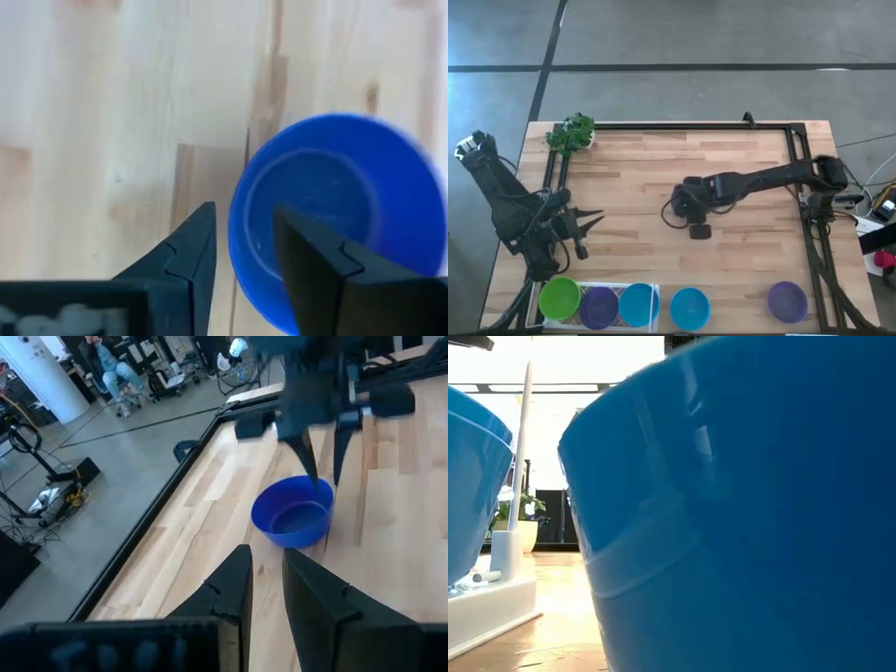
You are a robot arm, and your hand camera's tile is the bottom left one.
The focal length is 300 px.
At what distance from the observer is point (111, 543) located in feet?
7.740

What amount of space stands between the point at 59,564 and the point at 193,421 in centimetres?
202.2

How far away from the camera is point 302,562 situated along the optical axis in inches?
3.51

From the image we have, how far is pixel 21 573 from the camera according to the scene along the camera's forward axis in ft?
8.249

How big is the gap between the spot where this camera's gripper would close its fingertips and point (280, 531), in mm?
343

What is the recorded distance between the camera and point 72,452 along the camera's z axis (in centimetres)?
449.2

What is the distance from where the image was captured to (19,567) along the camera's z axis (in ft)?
8.213

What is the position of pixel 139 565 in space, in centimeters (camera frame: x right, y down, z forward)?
(-14.8, 10.8, 54.0)

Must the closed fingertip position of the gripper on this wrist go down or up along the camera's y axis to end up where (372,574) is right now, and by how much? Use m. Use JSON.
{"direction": "down", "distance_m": 0.061}

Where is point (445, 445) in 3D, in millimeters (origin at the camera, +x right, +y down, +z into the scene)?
(330, -87, 429)

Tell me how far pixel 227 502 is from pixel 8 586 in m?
2.586

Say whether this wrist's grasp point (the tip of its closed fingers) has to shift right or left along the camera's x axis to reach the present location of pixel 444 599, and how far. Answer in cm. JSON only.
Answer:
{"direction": "right", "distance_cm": 20.2}

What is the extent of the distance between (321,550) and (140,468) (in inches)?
116.91

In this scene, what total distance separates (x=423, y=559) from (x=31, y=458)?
5.022 m

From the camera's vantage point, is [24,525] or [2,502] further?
[2,502]

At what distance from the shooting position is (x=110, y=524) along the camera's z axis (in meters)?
2.590

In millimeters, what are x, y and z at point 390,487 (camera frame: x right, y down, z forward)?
(239, -23, 418)

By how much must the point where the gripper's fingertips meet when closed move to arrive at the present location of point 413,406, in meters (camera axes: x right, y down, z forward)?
(0.161, -0.111, 0.163)

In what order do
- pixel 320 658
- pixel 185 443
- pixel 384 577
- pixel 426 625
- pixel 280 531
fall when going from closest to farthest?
pixel 426 625
pixel 320 658
pixel 384 577
pixel 280 531
pixel 185 443

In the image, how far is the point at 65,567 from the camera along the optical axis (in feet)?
7.889

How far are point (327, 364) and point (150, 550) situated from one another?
421mm

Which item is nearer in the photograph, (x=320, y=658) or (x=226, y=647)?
(x=226, y=647)

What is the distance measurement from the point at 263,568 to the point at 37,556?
113.25 inches

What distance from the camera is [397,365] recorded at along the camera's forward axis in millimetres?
628

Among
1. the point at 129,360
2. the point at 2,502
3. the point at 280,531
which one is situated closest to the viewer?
the point at 280,531

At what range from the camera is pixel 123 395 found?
4701 millimetres

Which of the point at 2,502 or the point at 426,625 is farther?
the point at 2,502
